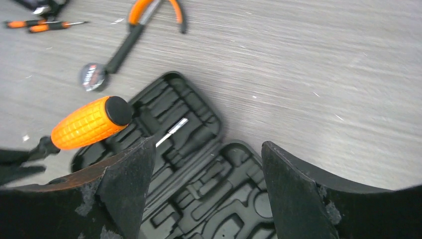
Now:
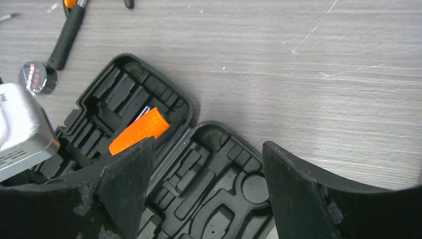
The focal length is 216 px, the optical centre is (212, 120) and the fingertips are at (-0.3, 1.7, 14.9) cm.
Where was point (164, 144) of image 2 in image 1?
[195, 152]
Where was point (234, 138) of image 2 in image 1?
[256, 158]
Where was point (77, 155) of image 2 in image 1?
[116, 148]
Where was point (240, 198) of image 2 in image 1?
[251, 210]
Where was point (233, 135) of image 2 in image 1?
[255, 156]
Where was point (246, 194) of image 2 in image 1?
[257, 208]
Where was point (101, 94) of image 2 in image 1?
[148, 101]
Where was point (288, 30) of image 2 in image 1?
[314, 75]
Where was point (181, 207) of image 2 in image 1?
[198, 209]
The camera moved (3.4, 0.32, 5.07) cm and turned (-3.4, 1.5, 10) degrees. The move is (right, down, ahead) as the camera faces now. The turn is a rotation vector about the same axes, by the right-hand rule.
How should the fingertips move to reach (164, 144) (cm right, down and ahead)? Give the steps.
Same point in image 1: (195, 152)
Lens distortion: small
Corrected for the turn = (195, 152) rotated by (3.4, -1.5, -10) degrees = (194, 142)
Shift in x = 194 − 164 = 30 px
Pixels from centre = 194 − 212 = -18 px
Depth = (focal length × move right − pixels from centre × move ahead) ÷ shift = (216 × 3.4 − (-18) × 5.07) ÷ 30 = (734.4 − (-91.26)) ÷ 30 = 825.66 ÷ 30 = 27.5 cm
Right of the camera = (x − centre x) × depth ÷ focal length = (164 − 212) × 27.5 ÷ 216 = -6.1 cm
Down from the camera = (y − centre y) × depth ÷ focal length = (144 − 120) × 27.5 ÷ 216 = 3.1 cm
From the fingertips = (right, down, depth) − fingertips = (-6.1, 3.1, 27.5) − (-0.3, 1.7, 14.9) = (-5.8, 1.4, 12.6) cm
If I closed now, would that point be between the fingertips? no
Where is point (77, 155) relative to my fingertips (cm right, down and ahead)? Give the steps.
Same point in image 1: (116, 148)
Lens distortion: small
Corrected for the turn = (116, 148) rotated by (3.4, -1.5, -10) degrees = (115, 152)
Shift in x = 115 − 77 = 38 px
Pixels from centre = 115 − 212 = -97 px
Depth = (focal length × move right − pixels from centre × move ahead) ÷ shift = (216 × 3.4 − (-97) × 5.07) ÷ 38 = (734.4 − (-491.79)) ÷ 38 = 1226.19 ÷ 38 = 32.3 cm
Right of the camera ≈ -20.4 cm
Down from the camera ≈ 5.3 cm
From the fingertips = (right, down, depth) − fingertips = (-20.4, 5.3, 32.3) − (-0.3, 1.7, 14.9) = (-20.1, 3.6, 17.4) cm
If I closed now, would that point be between the fingertips? no
